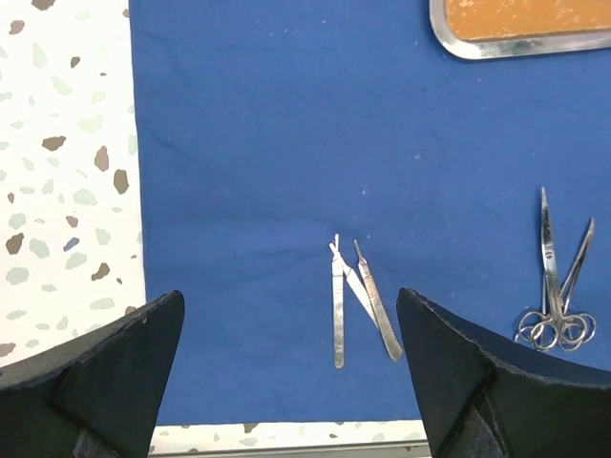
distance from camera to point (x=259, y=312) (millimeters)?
328 millimeters

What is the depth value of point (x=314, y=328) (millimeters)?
333 millimeters

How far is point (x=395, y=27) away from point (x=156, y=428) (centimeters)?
41.2 centimeters

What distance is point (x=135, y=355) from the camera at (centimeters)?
10.4 centimeters

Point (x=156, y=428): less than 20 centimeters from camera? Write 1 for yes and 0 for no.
0

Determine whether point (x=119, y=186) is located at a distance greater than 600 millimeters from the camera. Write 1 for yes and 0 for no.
0

